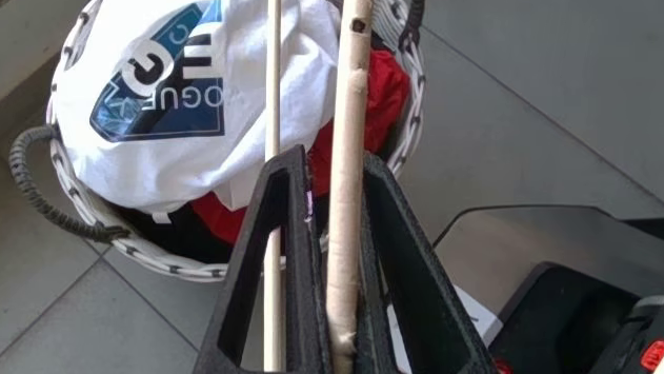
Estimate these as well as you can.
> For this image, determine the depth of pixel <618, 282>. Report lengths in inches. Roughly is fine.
approximately 29 inches
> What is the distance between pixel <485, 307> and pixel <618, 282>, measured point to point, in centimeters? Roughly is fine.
approximately 14 centimeters
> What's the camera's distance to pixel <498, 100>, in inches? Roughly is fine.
approximately 42 inches
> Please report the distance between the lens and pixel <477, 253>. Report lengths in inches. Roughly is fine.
approximately 28 inches
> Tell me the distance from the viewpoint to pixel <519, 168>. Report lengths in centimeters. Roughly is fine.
approximately 104 centimeters
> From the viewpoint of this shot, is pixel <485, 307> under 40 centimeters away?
no
